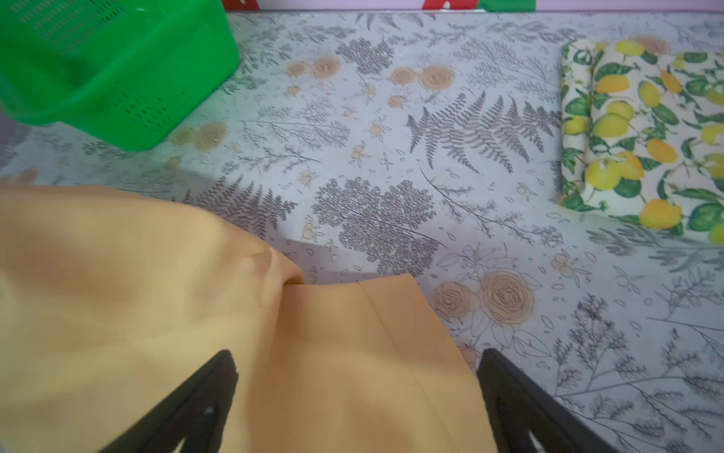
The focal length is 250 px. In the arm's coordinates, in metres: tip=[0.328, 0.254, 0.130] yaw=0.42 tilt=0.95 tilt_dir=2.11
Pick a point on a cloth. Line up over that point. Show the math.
Cloth: at (642, 161)
Where the gripper would land: (380, 364)
Gap right in the picture: about 0.208 m
Gap up in the picture: about 0.133 m
Picture right, in the arm's axes = (cos(yaw), sin(yaw)) = (cos(0.42), sin(0.42)) = (0.913, 0.408)
Picture up, in the arm's axes = (-sin(yaw), cos(yaw)) = (-0.408, 0.913)
Move = gap right * picture right + gap up * picture up = 0.208 * (0.913, 0.408) + 0.133 * (-0.408, 0.913) = (0.136, 0.206) m
New position = tip + move = (0.328, 0.254) + (0.136, 0.206) = (0.464, 0.460) m
Length of the move = sqrt(0.136^2 + 0.206^2) = 0.247 m
Lined up before moving (within 0.02 m)? 0.247 >= 0.02, so no
